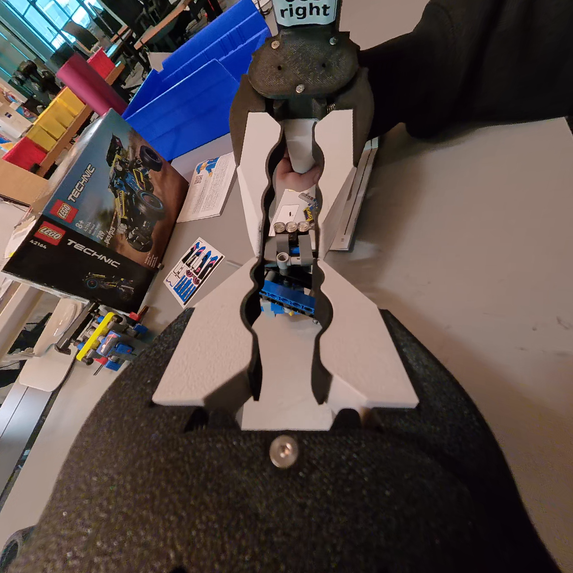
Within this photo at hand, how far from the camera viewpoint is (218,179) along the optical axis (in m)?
0.393

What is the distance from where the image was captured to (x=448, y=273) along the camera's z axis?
0.591 feet

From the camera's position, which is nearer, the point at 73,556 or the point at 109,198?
the point at 73,556

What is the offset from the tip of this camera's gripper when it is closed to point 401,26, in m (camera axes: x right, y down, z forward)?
(0.167, -0.362, 0.195)

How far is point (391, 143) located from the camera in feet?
0.857

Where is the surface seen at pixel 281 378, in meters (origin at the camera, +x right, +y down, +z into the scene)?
(-0.004, 0.079, 0.206)

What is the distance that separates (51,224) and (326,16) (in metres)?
0.323

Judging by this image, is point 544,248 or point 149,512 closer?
point 149,512

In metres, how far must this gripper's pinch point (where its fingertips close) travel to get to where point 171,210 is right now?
0.335

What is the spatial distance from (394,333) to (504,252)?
149mm

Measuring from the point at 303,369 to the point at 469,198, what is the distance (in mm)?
196

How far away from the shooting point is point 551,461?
0.121 meters

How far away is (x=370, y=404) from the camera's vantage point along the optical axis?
0.206 ft

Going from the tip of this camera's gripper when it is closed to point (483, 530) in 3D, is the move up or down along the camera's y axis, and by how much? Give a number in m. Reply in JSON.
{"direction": "down", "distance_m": 0.055}

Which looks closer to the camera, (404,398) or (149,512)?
(149,512)

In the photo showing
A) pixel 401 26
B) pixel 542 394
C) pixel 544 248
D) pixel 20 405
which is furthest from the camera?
pixel 20 405

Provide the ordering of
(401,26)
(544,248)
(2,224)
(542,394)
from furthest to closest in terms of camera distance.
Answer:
(401,26) → (2,224) → (544,248) → (542,394)

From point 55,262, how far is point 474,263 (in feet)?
1.324

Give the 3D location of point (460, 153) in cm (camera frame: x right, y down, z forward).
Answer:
(15.7, -12.0, 21.7)

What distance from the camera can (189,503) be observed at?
43mm

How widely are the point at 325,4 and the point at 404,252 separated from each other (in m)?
0.174

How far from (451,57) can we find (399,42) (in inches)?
1.76

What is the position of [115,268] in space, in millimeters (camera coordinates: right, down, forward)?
(-227, -24, 319)

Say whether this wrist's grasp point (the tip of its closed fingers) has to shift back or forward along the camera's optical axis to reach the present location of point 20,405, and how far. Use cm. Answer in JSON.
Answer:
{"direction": "forward", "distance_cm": 23.9}

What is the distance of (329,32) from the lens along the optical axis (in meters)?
0.165

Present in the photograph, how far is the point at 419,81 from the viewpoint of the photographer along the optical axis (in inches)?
8.15

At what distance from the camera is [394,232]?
8.46 inches
